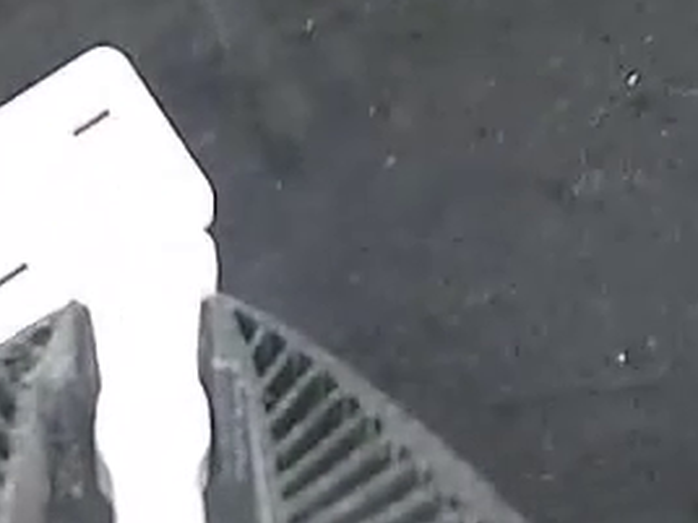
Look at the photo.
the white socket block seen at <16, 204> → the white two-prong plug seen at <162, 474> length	0.06 m.
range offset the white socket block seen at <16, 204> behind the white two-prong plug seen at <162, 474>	0.05 m.
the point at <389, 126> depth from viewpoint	0.19 m.
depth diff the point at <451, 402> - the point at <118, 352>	0.07 m.
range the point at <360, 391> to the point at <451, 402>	0.08 m.
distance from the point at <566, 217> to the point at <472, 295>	0.02 m.
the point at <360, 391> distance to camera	0.11 m.
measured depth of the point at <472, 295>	0.19 m.
